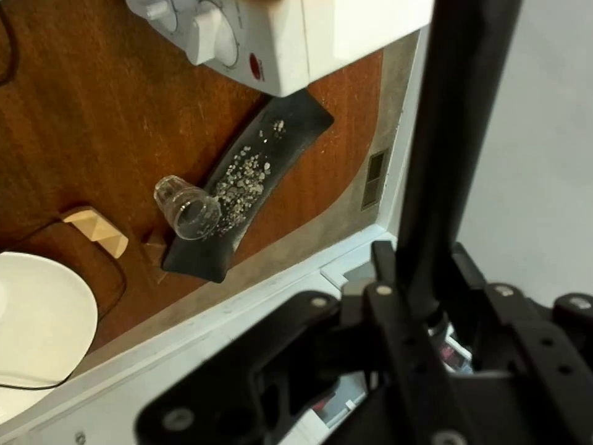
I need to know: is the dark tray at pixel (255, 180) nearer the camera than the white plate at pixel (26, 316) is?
No

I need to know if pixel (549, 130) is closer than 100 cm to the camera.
No

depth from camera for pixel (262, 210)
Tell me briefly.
62.2 cm or so.

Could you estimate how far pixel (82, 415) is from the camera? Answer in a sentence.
I'd estimate 162.3 cm.

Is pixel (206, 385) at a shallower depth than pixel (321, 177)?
Yes

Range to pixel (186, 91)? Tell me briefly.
Around 44.6 cm.

